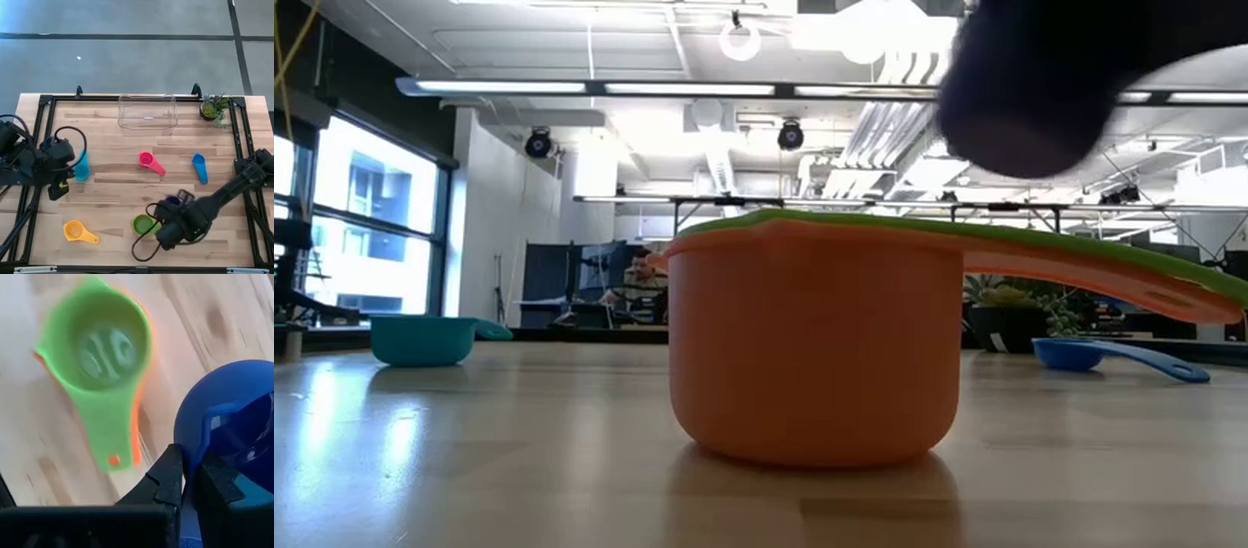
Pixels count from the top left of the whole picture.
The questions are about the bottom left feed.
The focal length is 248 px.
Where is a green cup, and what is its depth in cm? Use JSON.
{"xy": [98, 350], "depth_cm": 22.2}
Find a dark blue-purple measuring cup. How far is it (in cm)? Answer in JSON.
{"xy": [272, 441], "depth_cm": 13.9}
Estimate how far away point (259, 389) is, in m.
0.08
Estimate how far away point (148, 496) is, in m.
0.06
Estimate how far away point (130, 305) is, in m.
0.18
